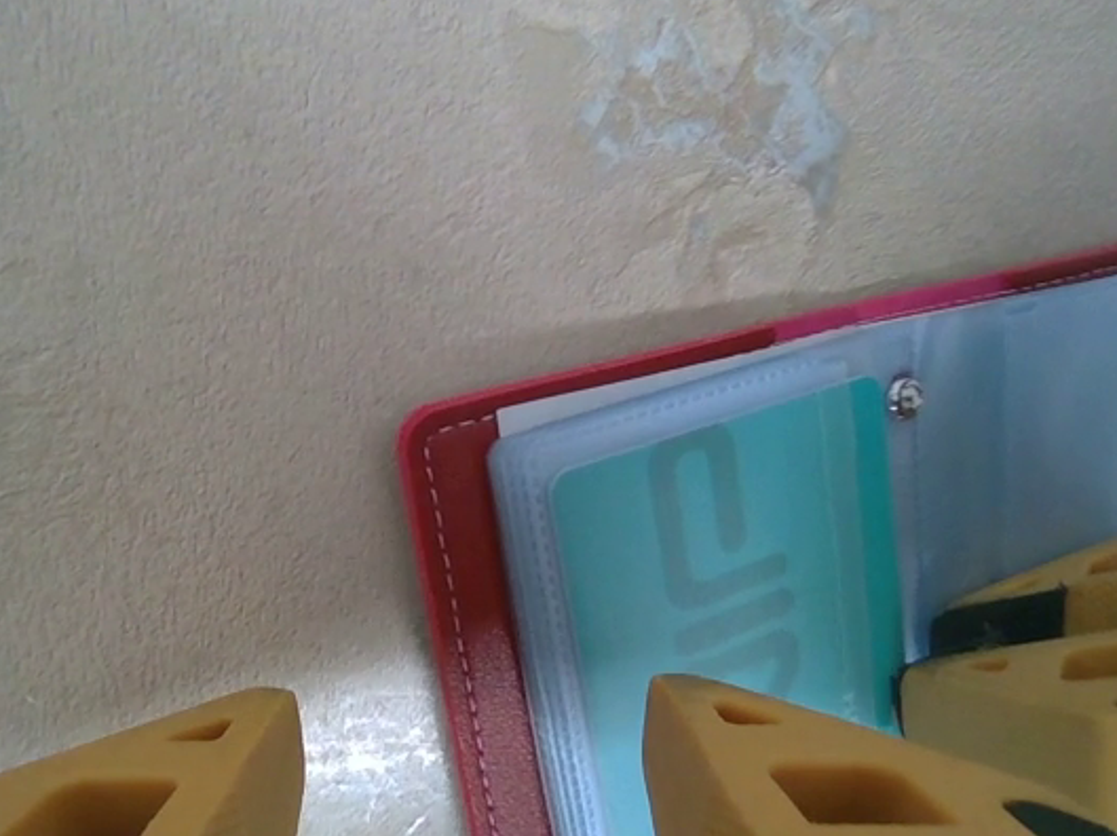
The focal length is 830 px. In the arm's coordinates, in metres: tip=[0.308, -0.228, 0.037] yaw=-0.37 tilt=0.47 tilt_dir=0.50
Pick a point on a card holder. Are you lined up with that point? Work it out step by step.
Card holder: at (457, 613)
Going straight down, the gripper lands at: (421, 655)
Error right in the image ≈ 0.004 m
Error up in the image ≈ 0.006 m
Image right, in the arm's axes = (cos(yaw), sin(yaw)) = (cos(-0.37), sin(-0.37)) = (0.932, -0.362)
Image up, in the arm's axes = (-sin(yaw), cos(yaw)) = (0.362, 0.932)
Move = error right · image right + error up · image up = 0.004 · (0.932, -0.362) + 0.006 · (0.362, 0.932) = (0.006, 0.004) m
New position = tip + move = (0.308, -0.228) + (0.006, 0.004) = (0.314, -0.224) m
Distance to move = √(0.006² + 0.004²) = 0.007 m
Lined up (within 0.02 m)? 0.007 < 0.02, so yes
